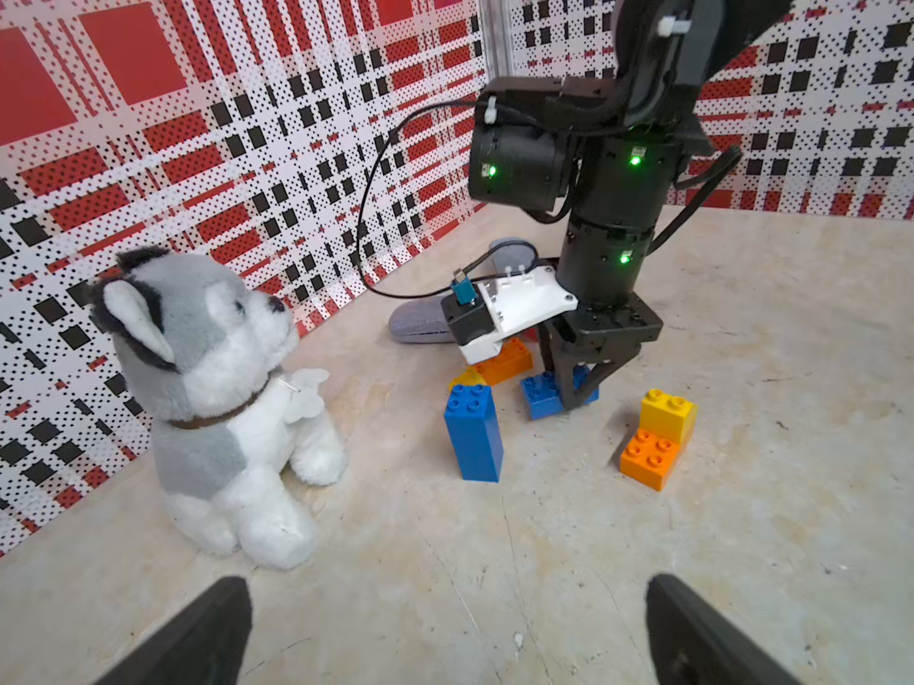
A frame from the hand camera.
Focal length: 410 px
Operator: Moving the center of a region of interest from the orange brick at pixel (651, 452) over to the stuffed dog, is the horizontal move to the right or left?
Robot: left
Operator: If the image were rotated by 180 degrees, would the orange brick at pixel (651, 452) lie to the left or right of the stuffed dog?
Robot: left
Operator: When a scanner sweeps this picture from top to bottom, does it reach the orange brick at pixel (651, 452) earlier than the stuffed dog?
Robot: no
